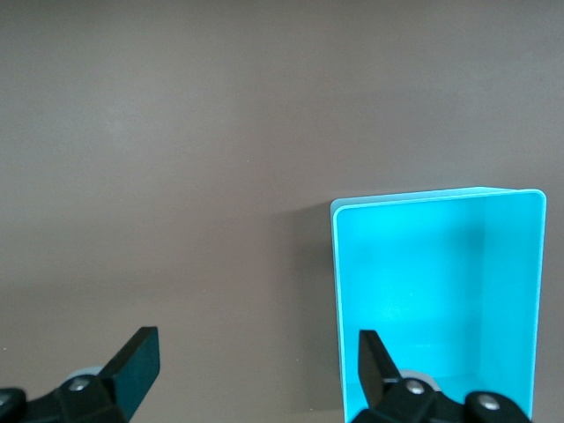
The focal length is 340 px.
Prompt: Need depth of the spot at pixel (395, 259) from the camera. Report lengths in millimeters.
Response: Maybe 503 mm.

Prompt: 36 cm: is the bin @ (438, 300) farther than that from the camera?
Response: yes

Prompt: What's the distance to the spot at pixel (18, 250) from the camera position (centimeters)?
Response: It's 50.3 cm away.

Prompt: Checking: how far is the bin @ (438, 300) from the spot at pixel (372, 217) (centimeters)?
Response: approx 16.7 cm

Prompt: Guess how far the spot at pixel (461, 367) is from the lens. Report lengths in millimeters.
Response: About 538 mm from the camera.

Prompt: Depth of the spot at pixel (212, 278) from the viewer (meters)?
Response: Approximately 0.510 m.

